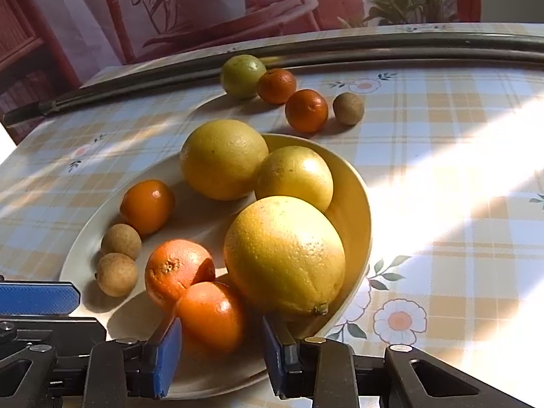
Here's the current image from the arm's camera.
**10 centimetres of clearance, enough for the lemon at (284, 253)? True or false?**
true

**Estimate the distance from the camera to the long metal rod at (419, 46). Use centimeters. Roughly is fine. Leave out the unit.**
33

